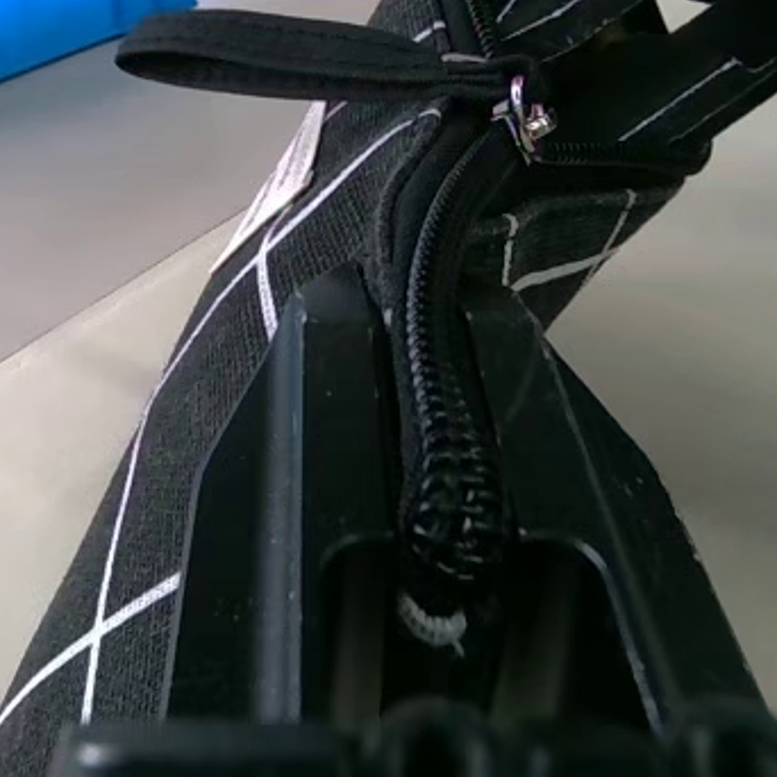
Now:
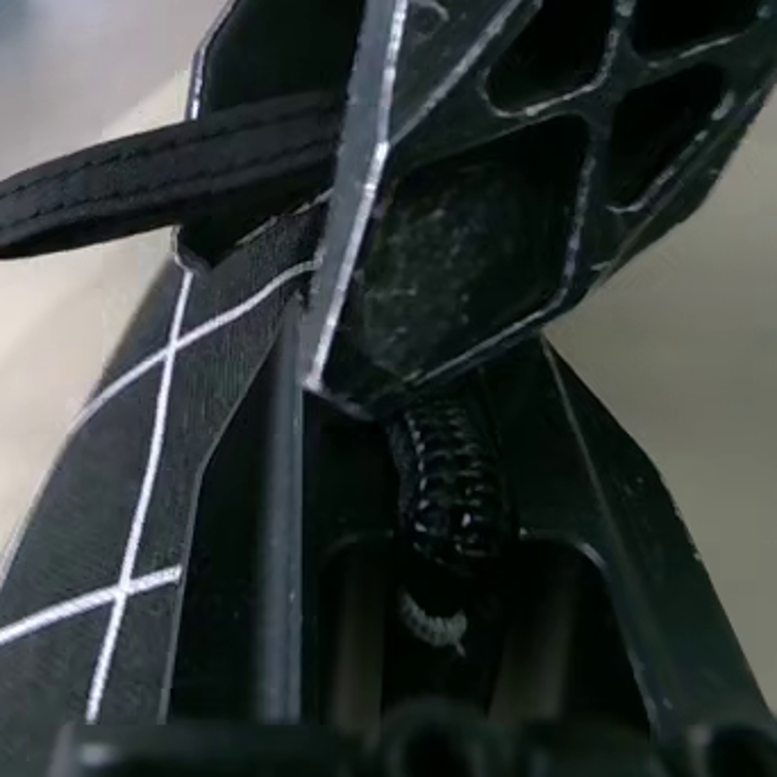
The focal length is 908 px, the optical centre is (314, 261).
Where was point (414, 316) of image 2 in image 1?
moved
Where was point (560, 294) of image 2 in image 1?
on the gripper
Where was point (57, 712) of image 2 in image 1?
on the gripper
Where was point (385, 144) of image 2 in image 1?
moved
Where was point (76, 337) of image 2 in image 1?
hidden
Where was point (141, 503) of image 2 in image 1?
on the gripper
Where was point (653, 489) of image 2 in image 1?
on the gripper
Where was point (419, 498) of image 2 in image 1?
on the gripper
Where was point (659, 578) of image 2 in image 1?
on the gripper
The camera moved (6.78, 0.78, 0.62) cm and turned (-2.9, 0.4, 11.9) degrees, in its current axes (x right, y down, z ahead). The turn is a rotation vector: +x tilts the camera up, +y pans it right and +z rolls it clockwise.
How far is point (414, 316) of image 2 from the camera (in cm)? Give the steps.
In image 1: it moved, so can't triangulate
Depth by eye ~ 6.5 cm
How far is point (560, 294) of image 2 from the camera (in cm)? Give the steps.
In image 1: it moves with the camera, so can't triangulate
Depth by eye ~ 6.7 cm
